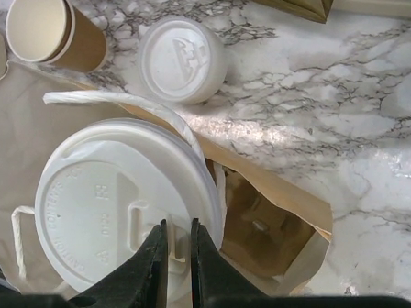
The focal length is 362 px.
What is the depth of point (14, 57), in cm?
55.4
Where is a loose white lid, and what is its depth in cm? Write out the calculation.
Pixel: (180, 59)
Edges: (137, 60), (227, 60)
Apparent size = 227 - 137 = 90 px
Physical size ≈ 10.6 cm
Depth = focal length · physical size / apparent size = 362 · 10.6 / 90 = 42.6 cm
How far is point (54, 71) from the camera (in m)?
0.532
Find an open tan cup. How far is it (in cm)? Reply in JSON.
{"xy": [51, 26], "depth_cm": 40.2}
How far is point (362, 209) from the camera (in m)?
0.391
